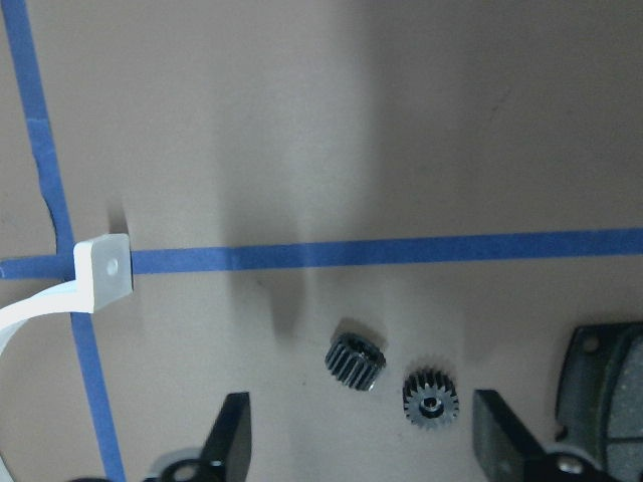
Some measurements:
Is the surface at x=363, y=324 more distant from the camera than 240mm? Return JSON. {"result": false}
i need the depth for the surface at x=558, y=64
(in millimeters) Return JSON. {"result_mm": 156}
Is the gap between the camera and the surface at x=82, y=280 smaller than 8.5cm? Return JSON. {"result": false}
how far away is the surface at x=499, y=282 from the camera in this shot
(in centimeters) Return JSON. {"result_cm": 17.7}
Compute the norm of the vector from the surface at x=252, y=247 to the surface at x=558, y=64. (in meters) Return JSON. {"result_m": 0.126}
